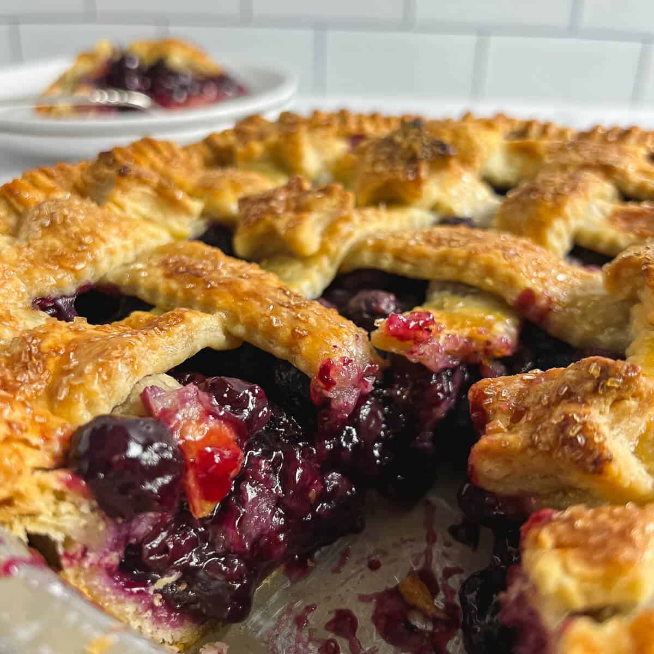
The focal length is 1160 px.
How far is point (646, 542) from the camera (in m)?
0.14
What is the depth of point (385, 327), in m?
0.16
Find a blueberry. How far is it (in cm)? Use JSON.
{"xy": [128, 465], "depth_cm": 14.1}
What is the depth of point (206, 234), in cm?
18.1
